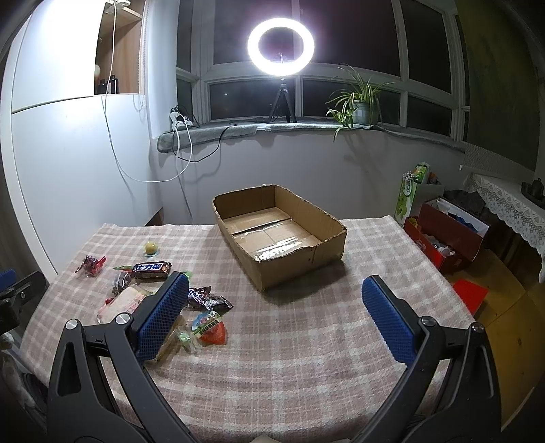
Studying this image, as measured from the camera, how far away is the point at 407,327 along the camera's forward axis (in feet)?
0.198

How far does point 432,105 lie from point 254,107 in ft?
5.091

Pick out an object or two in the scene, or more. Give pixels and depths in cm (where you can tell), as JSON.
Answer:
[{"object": "red-orange jelly pack", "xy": [211, 329], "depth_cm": 21.6}, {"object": "potted plant", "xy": [360, 102], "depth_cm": 65.2}, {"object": "ring light", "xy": [280, 46]}, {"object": "red carton", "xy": [446, 238], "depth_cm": 58.8}, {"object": "empty cardboard box", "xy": [279, 232], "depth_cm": 42.9}]

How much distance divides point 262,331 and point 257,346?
0.88 inches

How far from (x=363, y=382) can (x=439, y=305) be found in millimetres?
173

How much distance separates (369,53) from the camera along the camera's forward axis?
1.135 metres

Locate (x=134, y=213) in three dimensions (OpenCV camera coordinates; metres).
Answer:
(-0.515, -0.006, 0.654)

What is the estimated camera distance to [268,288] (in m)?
0.300

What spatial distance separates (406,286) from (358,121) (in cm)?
67.4

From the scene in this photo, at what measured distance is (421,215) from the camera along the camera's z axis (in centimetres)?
68.0

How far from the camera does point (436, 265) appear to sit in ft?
1.853

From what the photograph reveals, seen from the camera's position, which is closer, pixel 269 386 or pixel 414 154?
pixel 269 386

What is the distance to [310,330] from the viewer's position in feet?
0.751

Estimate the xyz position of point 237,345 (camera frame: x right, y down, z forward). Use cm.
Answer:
(-4.3, 15.5, 21.2)

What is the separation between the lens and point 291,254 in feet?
0.886

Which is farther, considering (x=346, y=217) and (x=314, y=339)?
(x=346, y=217)

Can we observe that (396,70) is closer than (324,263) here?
No

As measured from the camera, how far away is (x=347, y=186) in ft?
2.742
